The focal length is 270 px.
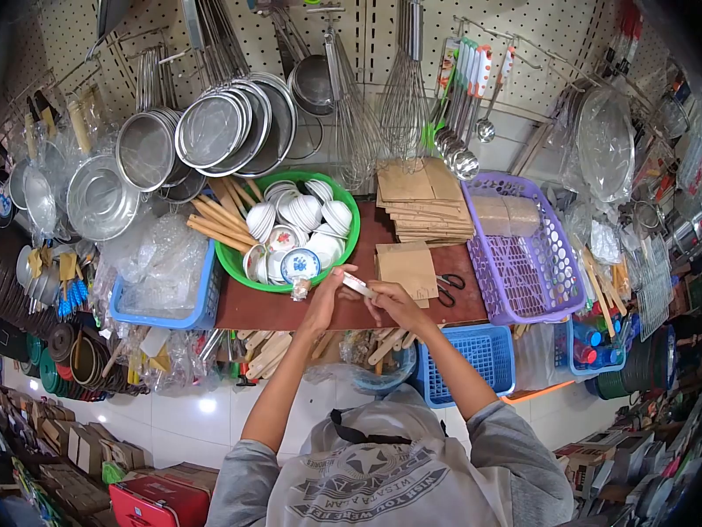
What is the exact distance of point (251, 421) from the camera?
35.9 cm

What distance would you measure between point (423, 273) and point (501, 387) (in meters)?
0.768

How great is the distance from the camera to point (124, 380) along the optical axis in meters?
0.901

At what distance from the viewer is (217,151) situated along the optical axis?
0.355 meters

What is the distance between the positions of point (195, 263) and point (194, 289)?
69 millimetres

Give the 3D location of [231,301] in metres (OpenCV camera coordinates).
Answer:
(-0.313, 0.100, 0.660)

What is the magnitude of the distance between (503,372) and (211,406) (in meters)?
3.742

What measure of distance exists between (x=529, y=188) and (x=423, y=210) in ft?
1.467

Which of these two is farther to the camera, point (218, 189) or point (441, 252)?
point (441, 252)

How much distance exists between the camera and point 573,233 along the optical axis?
2.396 feet

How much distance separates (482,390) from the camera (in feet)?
1.266

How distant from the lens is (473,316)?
2.160 feet

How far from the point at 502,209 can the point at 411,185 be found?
307 mm

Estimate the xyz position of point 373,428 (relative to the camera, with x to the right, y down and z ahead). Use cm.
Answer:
(4.3, 28.5, 40.5)

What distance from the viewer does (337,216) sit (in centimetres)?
59.8

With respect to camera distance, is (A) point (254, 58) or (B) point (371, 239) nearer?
(A) point (254, 58)

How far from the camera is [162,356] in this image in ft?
2.735

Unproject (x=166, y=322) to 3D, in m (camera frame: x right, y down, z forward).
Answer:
(-0.405, 0.131, 0.484)

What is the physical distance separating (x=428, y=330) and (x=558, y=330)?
31.75 inches

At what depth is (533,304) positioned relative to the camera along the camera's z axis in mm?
661
